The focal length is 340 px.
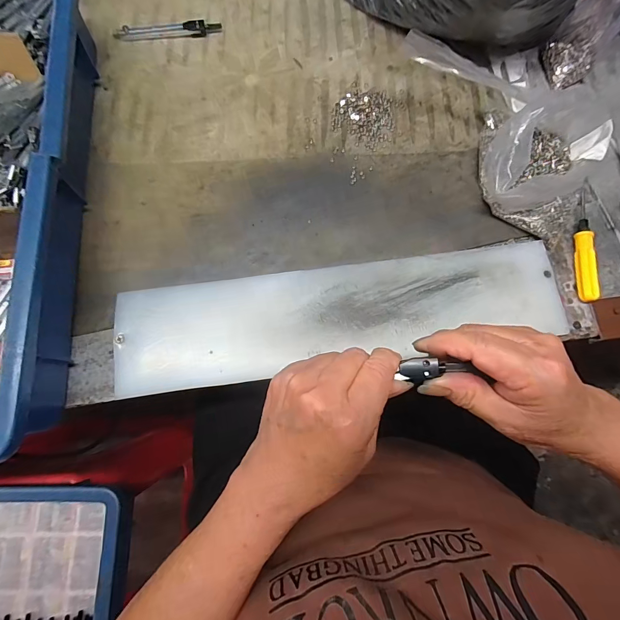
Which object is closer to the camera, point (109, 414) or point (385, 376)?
point (385, 376)

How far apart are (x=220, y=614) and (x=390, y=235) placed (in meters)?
0.32

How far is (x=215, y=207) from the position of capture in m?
0.34

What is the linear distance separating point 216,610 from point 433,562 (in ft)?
0.41

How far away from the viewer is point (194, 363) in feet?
0.96

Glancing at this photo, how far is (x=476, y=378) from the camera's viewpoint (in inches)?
8.23

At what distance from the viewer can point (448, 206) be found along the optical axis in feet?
1.15

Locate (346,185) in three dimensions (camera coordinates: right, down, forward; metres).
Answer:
(0.037, -0.126, 0.349)

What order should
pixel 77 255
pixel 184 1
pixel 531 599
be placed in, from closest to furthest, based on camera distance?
pixel 531 599 < pixel 77 255 < pixel 184 1

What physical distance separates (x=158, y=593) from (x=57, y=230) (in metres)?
0.26

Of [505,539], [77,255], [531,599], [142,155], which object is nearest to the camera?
[531,599]

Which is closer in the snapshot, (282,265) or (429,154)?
(282,265)

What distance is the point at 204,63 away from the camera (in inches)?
14.62

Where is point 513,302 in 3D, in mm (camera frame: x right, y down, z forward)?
(187, -7, 317)

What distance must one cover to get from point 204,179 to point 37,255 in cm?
16.2

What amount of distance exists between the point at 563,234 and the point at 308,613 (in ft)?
1.25

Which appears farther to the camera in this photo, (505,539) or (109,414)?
(109,414)

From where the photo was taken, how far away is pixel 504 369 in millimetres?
189

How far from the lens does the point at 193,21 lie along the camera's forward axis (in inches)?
14.54

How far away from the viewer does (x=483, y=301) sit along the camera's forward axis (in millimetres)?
317

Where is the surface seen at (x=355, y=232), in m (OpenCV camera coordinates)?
(0.045, -0.076, 0.339)

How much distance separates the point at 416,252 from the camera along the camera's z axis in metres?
0.34

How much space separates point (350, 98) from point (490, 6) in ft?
0.47
